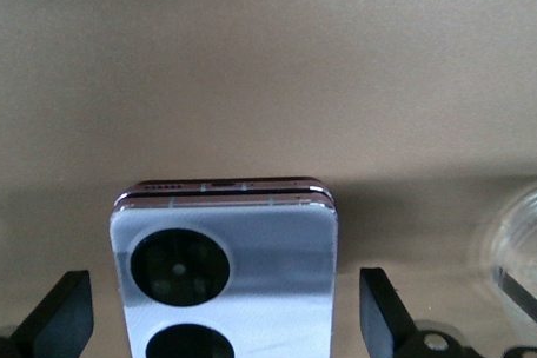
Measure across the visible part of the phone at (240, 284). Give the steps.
Real size: about 7.2 cm
Edge pixels: (120, 288), (333, 282)
Size in pixels = sqrt((333 - 120)^2 + (288 - 282)^2) = 213 px
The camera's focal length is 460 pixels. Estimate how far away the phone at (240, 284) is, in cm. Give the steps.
Depth = focal length * real size / size in pixels = 460 * 7.2 / 213 = 15.5 cm
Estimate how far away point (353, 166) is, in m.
0.15
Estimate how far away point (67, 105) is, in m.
0.14
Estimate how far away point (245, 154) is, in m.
0.15
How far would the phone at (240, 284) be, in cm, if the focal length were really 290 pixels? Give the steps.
Depth = focal length * real size / size in pixels = 290 * 7.2 / 213 = 9.8 cm
